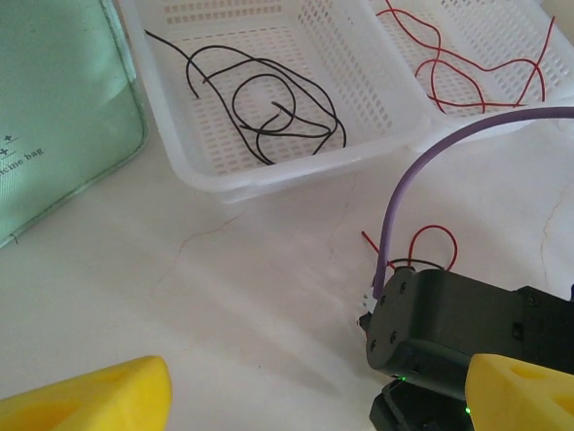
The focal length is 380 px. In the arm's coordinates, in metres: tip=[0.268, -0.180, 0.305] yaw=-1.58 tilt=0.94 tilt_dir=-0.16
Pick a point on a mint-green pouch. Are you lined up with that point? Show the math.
Mint-green pouch: pixel (72, 119)
Going straight down, the gripper lands at: (258, 414)
Offset right in the picture ≈ -0.177 m
Offset up in the picture ≈ 0.225 m
Picture right, in the arm's axes = (cos(yaw), sin(yaw)) = (cos(-1.58), sin(-1.58)) = (-0.009, -1.000)
Picture up, in the arm's axes = (-sin(yaw), cos(yaw)) = (1.000, -0.009)
Move = offset right × picture right + offset up × picture up = -0.177 × (-0.009, -1.000) + 0.225 × (1.000, -0.009) = (0.227, 0.175) m
Goal = tip + move = (0.268, -0.180) + (0.227, 0.175) = (0.495, -0.005) m
Length of the move = √(0.227² + 0.175²) = 0.287 m
Lined up (within 0.02 m)? 0.287 ≥ 0.02, so no
